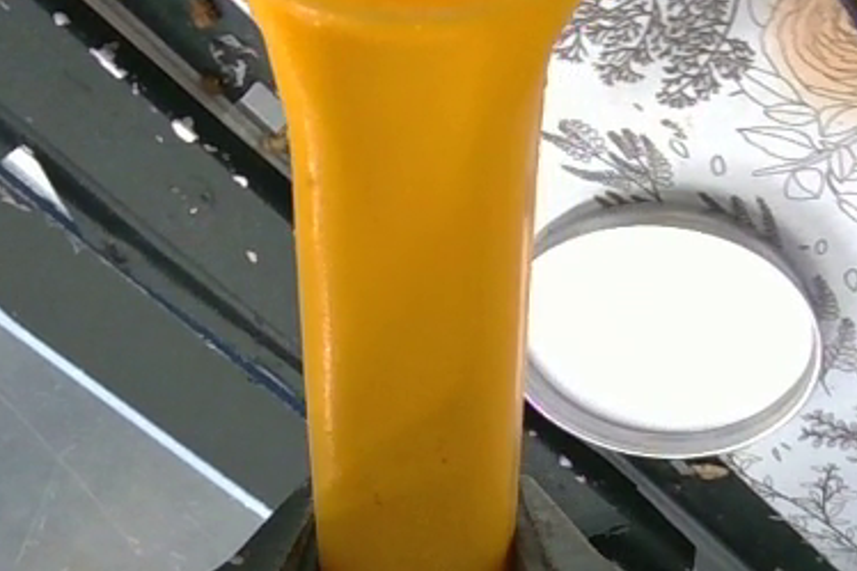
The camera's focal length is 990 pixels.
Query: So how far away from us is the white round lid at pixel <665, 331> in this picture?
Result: roughly 27 cm
